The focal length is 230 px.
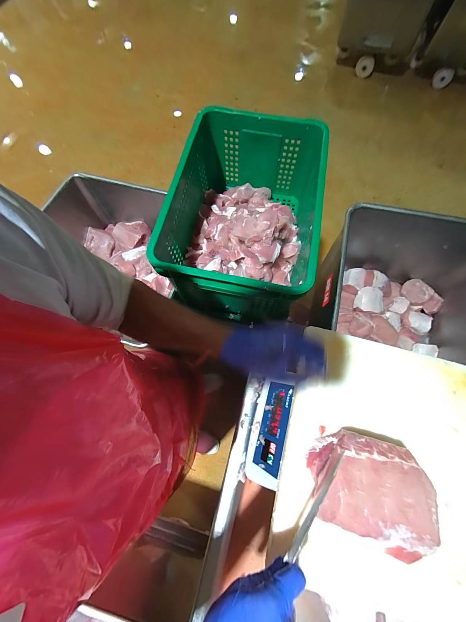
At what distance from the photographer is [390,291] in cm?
127.2

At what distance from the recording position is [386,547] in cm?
29.2

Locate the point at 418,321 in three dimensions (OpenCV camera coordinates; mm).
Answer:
(987, 54, 1223)

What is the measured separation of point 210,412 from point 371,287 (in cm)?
110.8

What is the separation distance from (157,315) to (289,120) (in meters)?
0.66

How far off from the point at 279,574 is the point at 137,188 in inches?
47.94

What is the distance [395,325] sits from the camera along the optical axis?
1.23 metres

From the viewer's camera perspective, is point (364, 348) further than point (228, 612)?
Yes

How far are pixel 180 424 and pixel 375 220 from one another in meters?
1.10

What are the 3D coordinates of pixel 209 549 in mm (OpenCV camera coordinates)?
(-46, 460, 450)

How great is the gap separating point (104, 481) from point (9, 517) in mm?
64

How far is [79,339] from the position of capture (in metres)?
0.17

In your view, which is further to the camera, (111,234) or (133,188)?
(111,234)

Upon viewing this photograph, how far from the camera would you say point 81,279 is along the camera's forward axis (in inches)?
10.15

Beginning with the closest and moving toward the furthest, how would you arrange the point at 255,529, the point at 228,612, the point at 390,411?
the point at 228,612 → the point at 390,411 → the point at 255,529

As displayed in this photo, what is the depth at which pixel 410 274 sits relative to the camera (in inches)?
49.25

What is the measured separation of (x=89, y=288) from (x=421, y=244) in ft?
4.32

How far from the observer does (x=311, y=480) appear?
355 mm

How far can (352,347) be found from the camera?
0.43m

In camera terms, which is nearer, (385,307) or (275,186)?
(275,186)

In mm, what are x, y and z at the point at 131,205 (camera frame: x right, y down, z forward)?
(-490, -513, 1123)

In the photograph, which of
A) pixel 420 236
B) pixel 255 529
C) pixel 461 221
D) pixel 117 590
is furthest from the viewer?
pixel 420 236

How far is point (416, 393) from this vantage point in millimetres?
408
